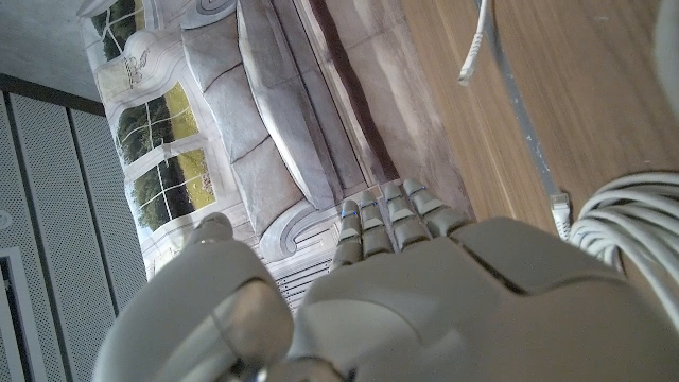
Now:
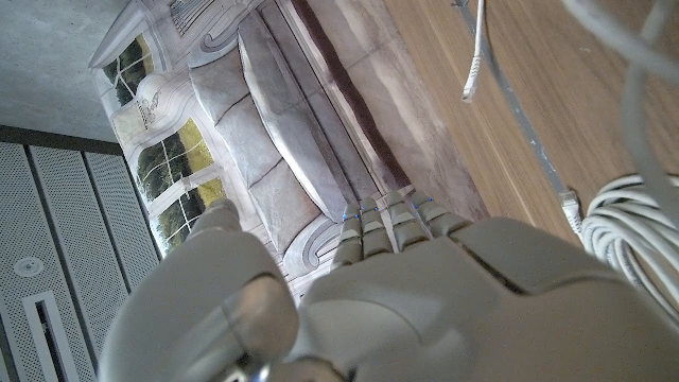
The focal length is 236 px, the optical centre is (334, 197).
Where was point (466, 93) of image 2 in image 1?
[462, 75]
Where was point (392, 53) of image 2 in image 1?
[395, 39]
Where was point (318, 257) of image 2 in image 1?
[296, 243]
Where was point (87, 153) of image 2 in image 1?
[72, 110]
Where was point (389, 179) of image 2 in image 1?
[378, 170]
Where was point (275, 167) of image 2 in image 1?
[261, 144]
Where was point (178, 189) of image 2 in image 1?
[158, 155]
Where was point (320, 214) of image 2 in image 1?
[303, 199]
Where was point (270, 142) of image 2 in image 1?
[257, 117]
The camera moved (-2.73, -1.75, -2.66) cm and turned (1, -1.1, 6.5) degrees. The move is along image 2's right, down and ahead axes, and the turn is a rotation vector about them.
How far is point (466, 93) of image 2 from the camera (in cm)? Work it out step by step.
Same point in image 1: (462, 75)
Lens distortion: small, but non-square pixels can throw off triangulation
Depth ≈ 26.6 cm
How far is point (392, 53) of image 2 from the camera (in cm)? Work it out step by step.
Same point in image 1: (395, 39)
Lens distortion: small, but non-square pixels can throw off triangulation
Depth ≈ 55.5 cm
